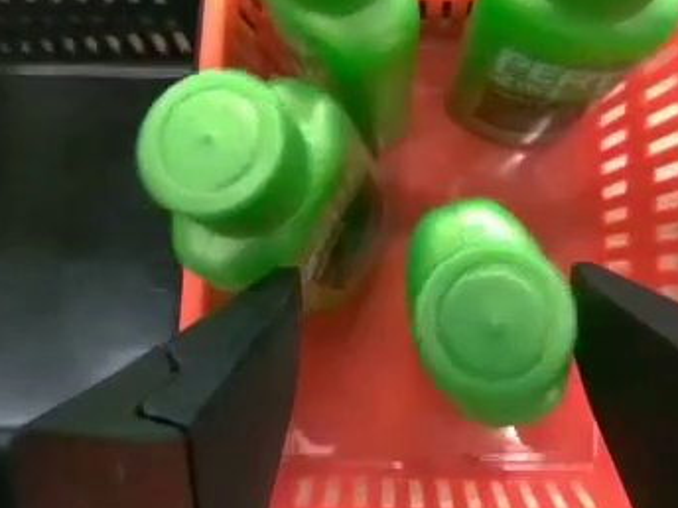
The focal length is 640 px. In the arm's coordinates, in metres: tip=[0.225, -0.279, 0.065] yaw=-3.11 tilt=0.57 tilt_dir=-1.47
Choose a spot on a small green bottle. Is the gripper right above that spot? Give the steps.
Small green bottle: at (487, 288)
Going straight down, the gripper lands at: (445, 284)
Offset right in the image: about 0.004 m
Offset up in the image: about -0.002 m
Image right, in the arm's axes = (cos(yaw), sin(yaw)) = (cos(-3.11), sin(-3.11)) = (-1.000, -0.032)
Image up, in the arm's axes = (-sin(yaw), cos(yaw)) = (0.032, -1.000)
Move = offset right * image right + offset up * image up = 0.004 * (-1.000, -0.032) + (-0.002) * (0.032, -1.000) = (-0.004, 0.002) m
Target = tip + move = (0.225, -0.279) + (-0.004, 0.002) = (0.221, -0.277) m
Length of the move = sqrt((-0.004)^2 + 0.002^2) = 0.004 m
Lined up (within 0.02 m)? 0.004 < 0.02, so yes
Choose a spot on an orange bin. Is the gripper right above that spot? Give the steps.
Orange bin: at (619, 193)
Going straight down, the gripper lands at: (445, 284)
Offset right in the image: about 0.050 m
Offset up in the image: about 0.025 m
Image right, in the arm's axes = (cos(yaw), sin(yaw)) = (cos(-3.11), sin(-3.11)) = (-1.000, -0.032)
Image up, in the arm's axes = (-sin(yaw), cos(yaw)) = (0.032, -1.000)
Move = offset right * image right + offset up * image up = 0.050 * (-1.000, -0.032) + 0.025 * (0.032, -1.000) = (-0.049, -0.027) m
Target = tip + move = (0.225, -0.279) + (-0.049, -0.027) = (0.176, -0.306) m
Length of the move = sqrt((-0.049)^2 + (-0.027)^2) = 0.056 m
Lined up (within 0.02 m)? 0.056 >= 0.02, so no
